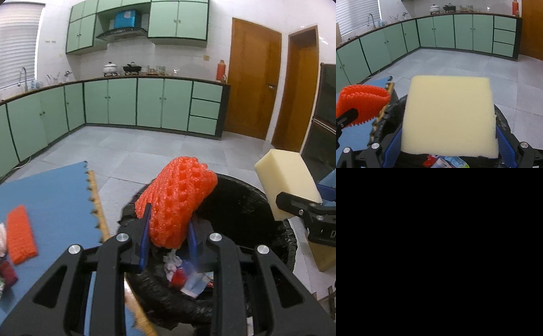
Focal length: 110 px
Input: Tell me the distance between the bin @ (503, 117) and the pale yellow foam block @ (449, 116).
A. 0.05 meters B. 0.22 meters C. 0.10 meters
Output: B.
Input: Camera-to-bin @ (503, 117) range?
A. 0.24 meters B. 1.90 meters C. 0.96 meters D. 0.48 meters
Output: A.
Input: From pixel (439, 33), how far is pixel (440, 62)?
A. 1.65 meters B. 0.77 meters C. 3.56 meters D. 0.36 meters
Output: B.
